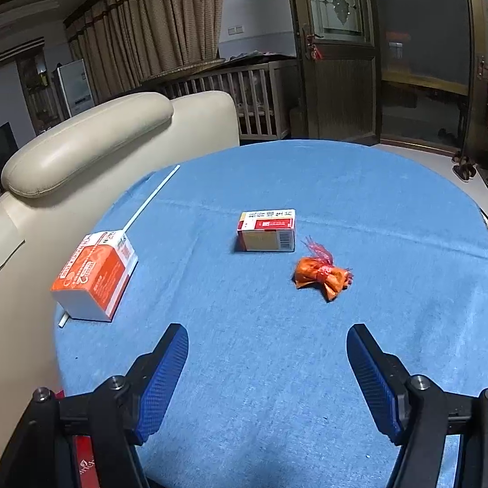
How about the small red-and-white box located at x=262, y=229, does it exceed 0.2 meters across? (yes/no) no
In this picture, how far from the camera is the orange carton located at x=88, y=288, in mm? 304 millimeters
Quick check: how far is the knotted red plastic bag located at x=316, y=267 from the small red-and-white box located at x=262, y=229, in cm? 9.6 centimeters
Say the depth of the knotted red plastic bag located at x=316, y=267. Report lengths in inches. 13.6 inches
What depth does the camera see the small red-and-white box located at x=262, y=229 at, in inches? 15.2 inches
